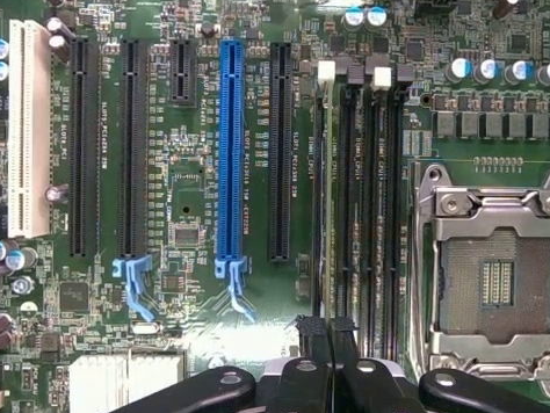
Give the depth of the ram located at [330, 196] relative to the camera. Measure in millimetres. 187 millimetres
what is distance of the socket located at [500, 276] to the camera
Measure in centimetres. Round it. 19 centimetres
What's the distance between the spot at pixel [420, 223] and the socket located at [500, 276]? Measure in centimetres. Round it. 4 centimetres
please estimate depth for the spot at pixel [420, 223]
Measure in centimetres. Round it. 19 centimetres
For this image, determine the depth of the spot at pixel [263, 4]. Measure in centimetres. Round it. 19 centimetres
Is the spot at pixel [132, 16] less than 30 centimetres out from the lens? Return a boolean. true
